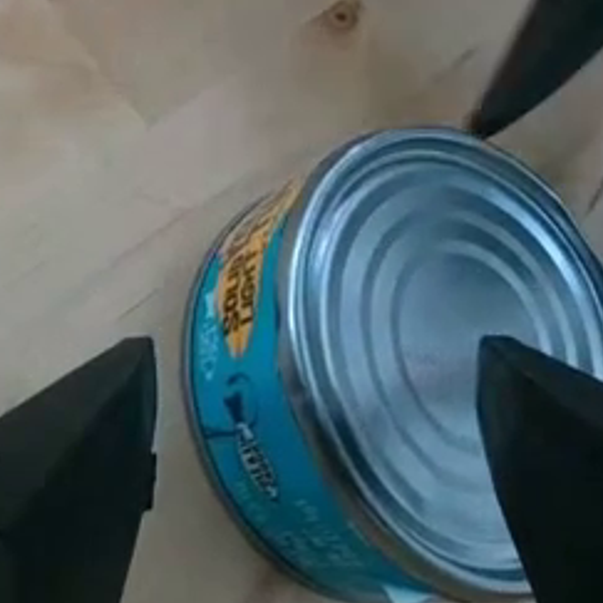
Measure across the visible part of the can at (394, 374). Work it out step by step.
Physical size ≈ 8.5 cm
Opposite edges: (287, 572), (513, 158)
Size in pixels = √((513 - 287)² + (572 - 158)²) = 472 px
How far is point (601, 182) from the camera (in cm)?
23.0
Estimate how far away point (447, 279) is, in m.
0.134
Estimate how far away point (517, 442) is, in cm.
9.4
